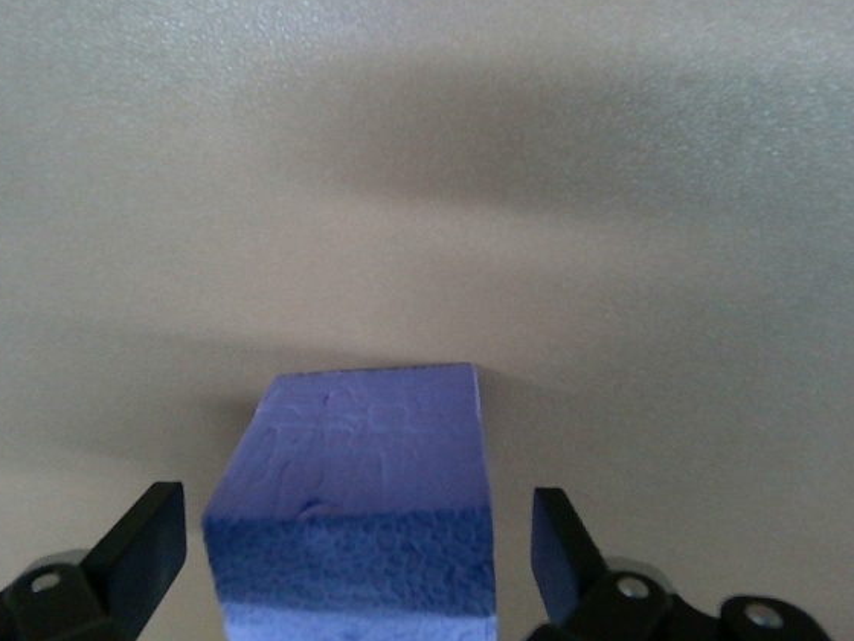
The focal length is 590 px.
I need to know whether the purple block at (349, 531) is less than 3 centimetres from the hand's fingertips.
No.
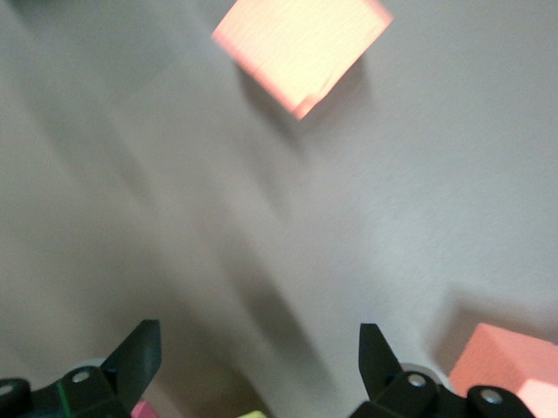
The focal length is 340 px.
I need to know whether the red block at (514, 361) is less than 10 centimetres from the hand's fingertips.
No.
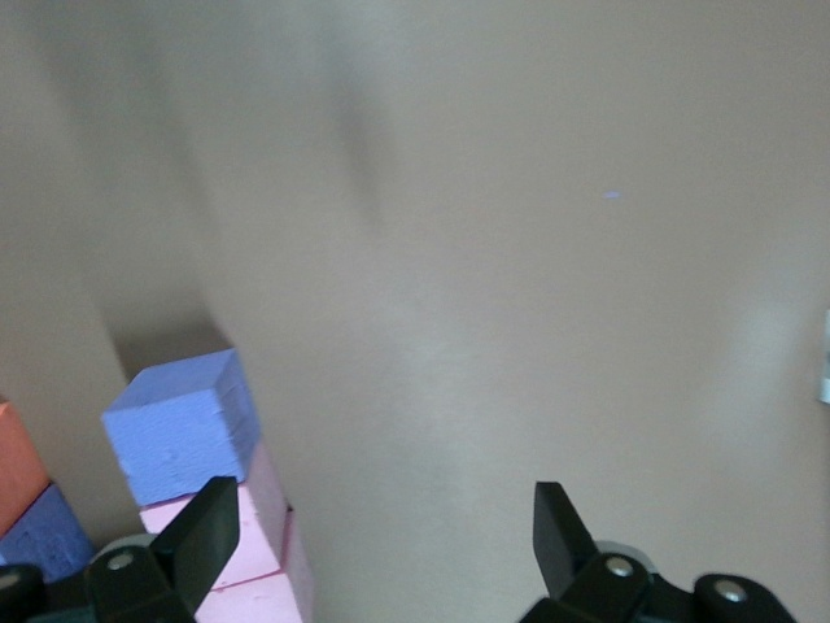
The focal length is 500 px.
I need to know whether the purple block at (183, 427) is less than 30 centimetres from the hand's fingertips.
Yes.
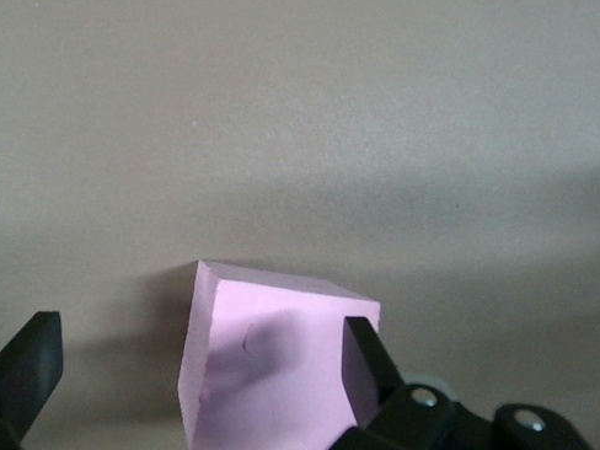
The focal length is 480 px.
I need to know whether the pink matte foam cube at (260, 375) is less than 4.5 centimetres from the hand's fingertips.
Yes.
